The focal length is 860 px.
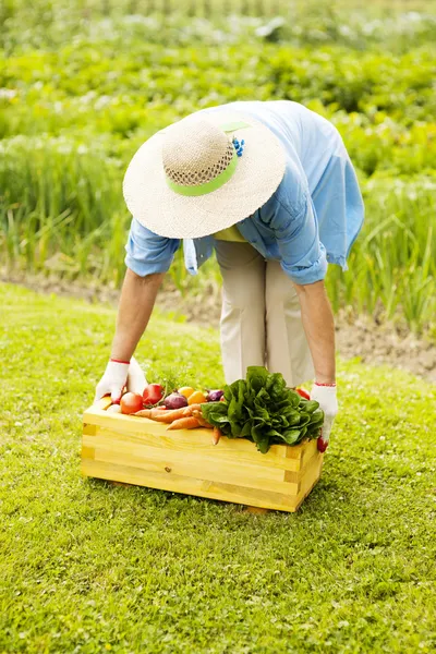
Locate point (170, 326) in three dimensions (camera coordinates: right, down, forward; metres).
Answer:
(-0.26, 0.00, 4.61)

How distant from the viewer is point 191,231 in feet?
7.82

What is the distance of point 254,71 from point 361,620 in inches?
272

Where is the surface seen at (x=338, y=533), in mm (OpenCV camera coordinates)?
(385, 661, 2736)

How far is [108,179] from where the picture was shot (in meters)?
5.10

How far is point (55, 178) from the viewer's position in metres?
4.96

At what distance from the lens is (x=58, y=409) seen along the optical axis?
3574mm

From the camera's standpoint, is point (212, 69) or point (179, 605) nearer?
point (179, 605)

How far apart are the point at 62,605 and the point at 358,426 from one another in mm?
1590

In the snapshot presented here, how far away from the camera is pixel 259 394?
2.74m

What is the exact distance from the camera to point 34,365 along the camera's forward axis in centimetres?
395

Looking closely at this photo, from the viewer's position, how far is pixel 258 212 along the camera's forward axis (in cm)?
265

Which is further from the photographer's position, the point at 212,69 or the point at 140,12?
the point at 140,12

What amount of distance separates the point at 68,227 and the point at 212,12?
8.19 m

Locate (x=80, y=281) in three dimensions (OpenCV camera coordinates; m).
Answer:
(-0.83, -0.27, 5.16)

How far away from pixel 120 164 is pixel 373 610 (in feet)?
12.0

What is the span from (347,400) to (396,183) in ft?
5.46

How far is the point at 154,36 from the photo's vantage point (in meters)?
10.1

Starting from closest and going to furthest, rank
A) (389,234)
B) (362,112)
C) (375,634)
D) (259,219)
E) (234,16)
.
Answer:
(375,634)
(259,219)
(389,234)
(362,112)
(234,16)

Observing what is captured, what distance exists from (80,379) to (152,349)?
19.0 inches

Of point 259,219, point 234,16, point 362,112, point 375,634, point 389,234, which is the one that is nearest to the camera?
point 375,634

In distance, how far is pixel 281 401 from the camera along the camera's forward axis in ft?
9.16
